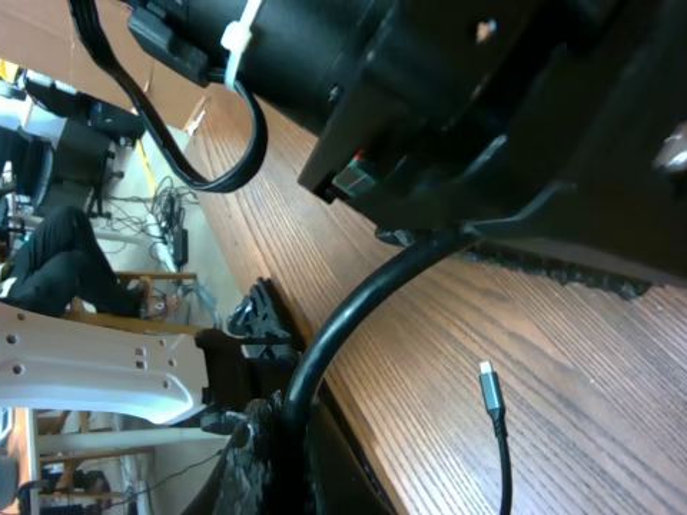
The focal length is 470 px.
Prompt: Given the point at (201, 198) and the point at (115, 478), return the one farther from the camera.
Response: The point at (115, 478).

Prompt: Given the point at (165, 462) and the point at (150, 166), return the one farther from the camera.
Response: The point at (150, 166).

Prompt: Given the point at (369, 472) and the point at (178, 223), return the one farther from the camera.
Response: The point at (178, 223).

